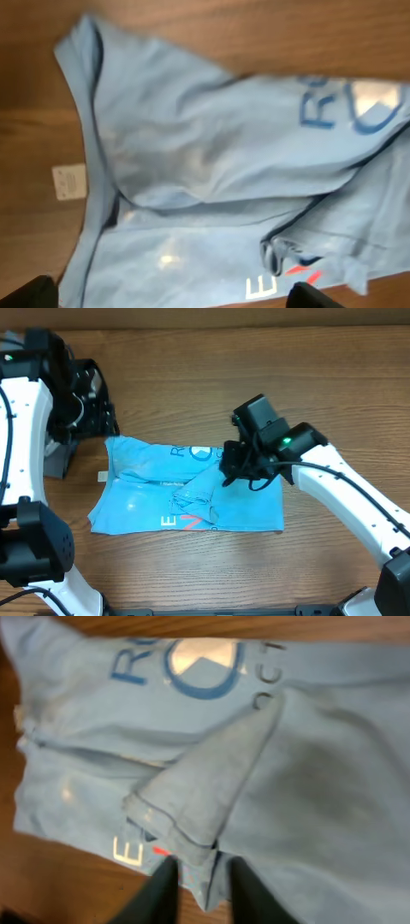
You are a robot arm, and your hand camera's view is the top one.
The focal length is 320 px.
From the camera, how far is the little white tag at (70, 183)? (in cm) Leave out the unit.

24.2

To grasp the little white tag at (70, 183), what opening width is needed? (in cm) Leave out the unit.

2.4

